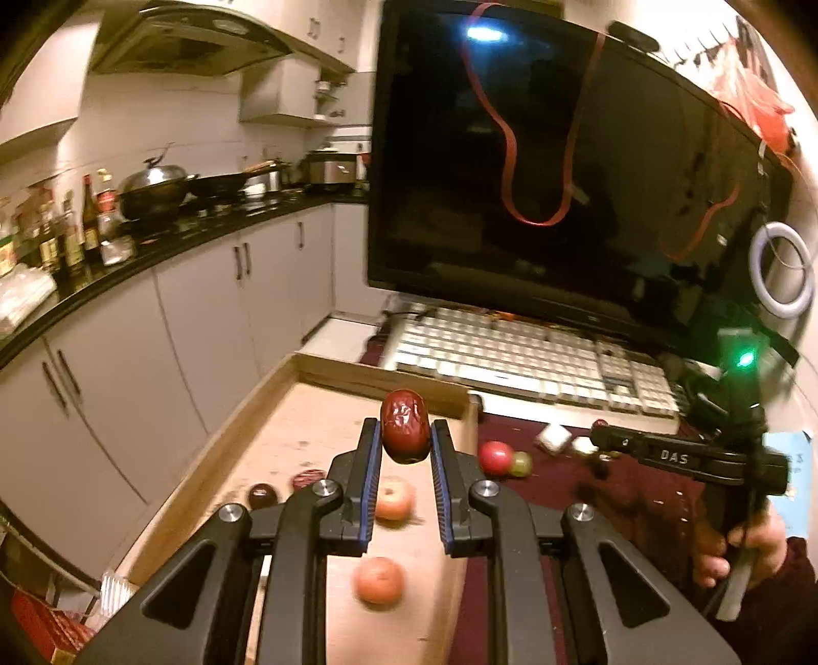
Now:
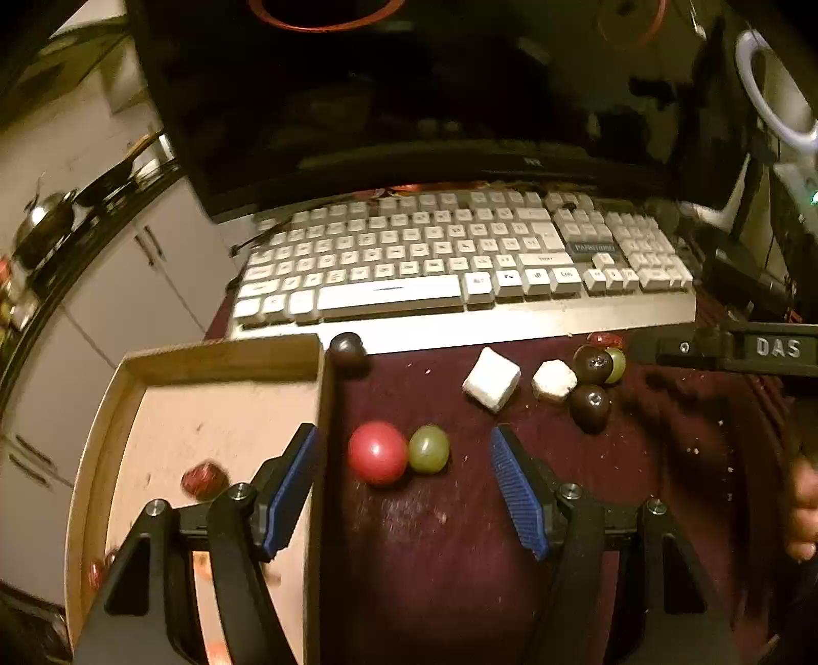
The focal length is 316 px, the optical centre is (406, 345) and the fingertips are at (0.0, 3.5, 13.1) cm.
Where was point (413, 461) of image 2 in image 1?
[512, 467]
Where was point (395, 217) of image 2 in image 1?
[507, 335]
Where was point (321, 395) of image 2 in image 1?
[473, 422]
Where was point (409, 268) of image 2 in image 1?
[513, 369]
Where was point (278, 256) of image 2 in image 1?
[429, 333]
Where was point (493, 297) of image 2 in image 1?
[556, 398]
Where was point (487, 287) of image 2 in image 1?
[556, 391]
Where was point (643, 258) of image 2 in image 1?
[647, 393]
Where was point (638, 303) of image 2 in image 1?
[637, 420]
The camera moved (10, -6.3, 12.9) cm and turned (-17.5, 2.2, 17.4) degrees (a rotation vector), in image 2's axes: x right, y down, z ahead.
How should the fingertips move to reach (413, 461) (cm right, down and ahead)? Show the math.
Same point in image 1: (512, 467)
Lens distortion: small
Without the rotation = (512, 467) rotated by (17.5, -2.2, -17.4) degrees = (509, 333)
Disparity in y = 333 - 461 = -128 px
Pixels from centre = 333 - 345 = -12 px
Depth = (focal length * move down - pixels from centre * move ahead) / disparity = (316 * (-6.3) - (-12) * 12.9) / (-128) = (-1990.8 - (-154.8)) / (-128) = -1836 / (-128) = 14.3 cm
Right of the camera: about 0.4 cm
Down from the camera: about 5.5 cm
From the fingertips = (right, down, depth) - fingertips = (0.4, 5.5, 14.3) - (0.0, 3.5, 13.1) = (0.4, 2.0, 1.2) cm
If I closed now, would that point be between the fingertips? no
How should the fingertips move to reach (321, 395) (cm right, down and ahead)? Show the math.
Same point in image 1: (473, 422)
Lens distortion: small
Without the rotation = (473, 422) rotated by (17.5, -2.2, -17.4) degrees = (464, 304)
Disparity in x = 464 - 321 = 143 px
Pixels from centre = 464 - 406 = 58 px
Depth = (focal length * move right - pixels from centre * move ahead) / disparity = (316 * 10 - 58 * 12.9) / 143 = (3160 - 748.2) / 143 = 2411.8 / 143 = 16.9 cm
Right of the camera: about -4.7 cm
Down from the camera: about 2.7 cm
From the fingertips = (right, down, depth) - fingertips = (-4.7, 2.7, 16.9) - (0.0, 3.5, 13.1) = (-4.7, -0.8, 3.8) cm
If I closed now, would that point be between the fingertips? no
